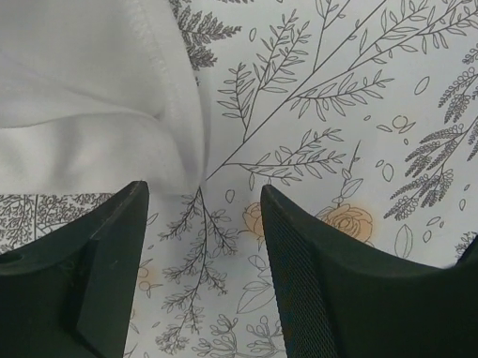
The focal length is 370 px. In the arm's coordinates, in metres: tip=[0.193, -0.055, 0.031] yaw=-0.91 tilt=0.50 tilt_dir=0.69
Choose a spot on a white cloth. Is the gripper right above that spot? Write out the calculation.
White cloth: pixel (54, 86)
Where the gripper would land: (202, 173)
Error right in the picture ≈ -0.059 m
Error up in the picture ≈ 0.040 m
Picture right, in the arm's axes = (cos(yaw), sin(yaw)) = (cos(-0.91), sin(-0.91)) = (0.614, -0.790)
Picture up, in the arm's axes = (-sin(yaw), cos(yaw)) = (0.790, 0.614)
Move = error right × picture right + error up × picture up = -0.059 × (0.614, -0.790) + 0.040 × (0.790, 0.614) = (-0.005, 0.071) m
Target = tip + move = (0.193, -0.055) + (-0.005, 0.071) = (0.188, 0.016) m
Length of the move = √((-0.005)² + 0.071²) = 0.071 m
Lined up (within 0.02 m)? 0.071 ≥ 0.02, so no
